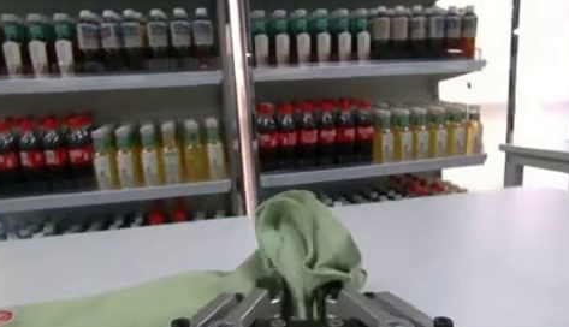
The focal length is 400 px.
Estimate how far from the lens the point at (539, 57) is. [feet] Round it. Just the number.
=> 7
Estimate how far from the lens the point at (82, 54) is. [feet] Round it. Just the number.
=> 4
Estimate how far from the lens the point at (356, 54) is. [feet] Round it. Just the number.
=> 5
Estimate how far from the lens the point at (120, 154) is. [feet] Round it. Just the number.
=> 4
